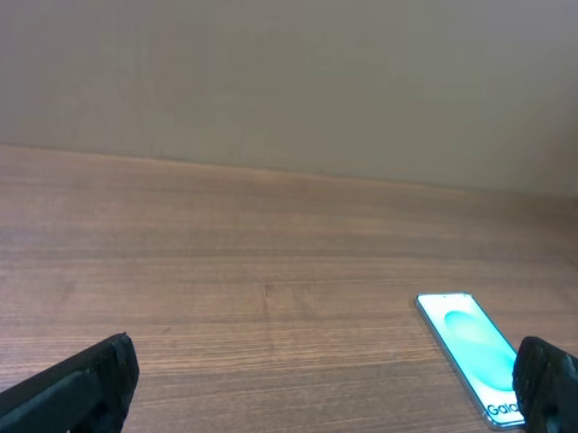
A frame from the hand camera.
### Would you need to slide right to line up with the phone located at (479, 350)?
yes

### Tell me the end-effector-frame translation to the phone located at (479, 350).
13.6 cm to the right, 19.4 cm down, 19.5 cm forward

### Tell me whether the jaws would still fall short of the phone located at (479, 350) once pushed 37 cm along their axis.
no

